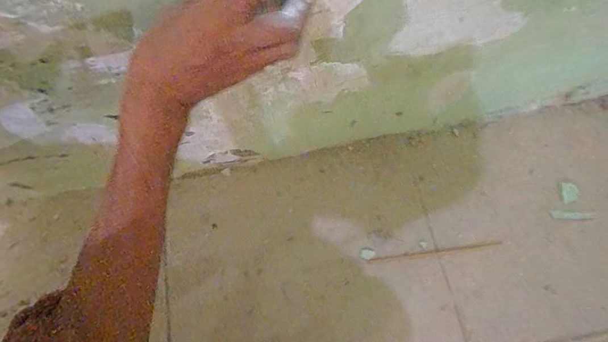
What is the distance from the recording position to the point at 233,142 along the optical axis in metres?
0.54

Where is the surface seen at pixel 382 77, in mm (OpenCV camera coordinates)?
(96, -114, 467)

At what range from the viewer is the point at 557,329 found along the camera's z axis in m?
0.52

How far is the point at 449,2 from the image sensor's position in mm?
373

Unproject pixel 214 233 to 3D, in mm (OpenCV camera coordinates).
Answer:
(-136, 96, 582)

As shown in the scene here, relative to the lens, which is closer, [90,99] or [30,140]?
[90,99]

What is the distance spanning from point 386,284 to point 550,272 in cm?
23.3

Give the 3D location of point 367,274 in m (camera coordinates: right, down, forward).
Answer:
(0.093, 0.150, 0.555)

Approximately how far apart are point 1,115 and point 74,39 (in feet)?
0.53

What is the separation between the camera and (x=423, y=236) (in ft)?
1.86

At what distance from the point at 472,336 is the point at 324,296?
0.677 feet

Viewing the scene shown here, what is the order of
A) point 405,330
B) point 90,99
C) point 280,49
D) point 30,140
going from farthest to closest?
1. point 405,330
2. point 30,140
3. point 90,99
4. point 280,49

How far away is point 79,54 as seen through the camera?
34.9cm

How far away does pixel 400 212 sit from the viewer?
1.921 feet

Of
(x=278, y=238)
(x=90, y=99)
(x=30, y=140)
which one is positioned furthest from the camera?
(x=278, y=238)

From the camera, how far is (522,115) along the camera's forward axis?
0.63 m

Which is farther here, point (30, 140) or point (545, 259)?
point (545, 259)

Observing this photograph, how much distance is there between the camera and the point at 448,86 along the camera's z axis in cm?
51.8

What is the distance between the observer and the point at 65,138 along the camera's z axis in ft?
1.55

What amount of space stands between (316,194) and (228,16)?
0.36m

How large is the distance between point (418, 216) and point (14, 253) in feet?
2.04

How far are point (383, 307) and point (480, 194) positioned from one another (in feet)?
0.76

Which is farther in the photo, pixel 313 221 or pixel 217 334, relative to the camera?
pixel 313 221
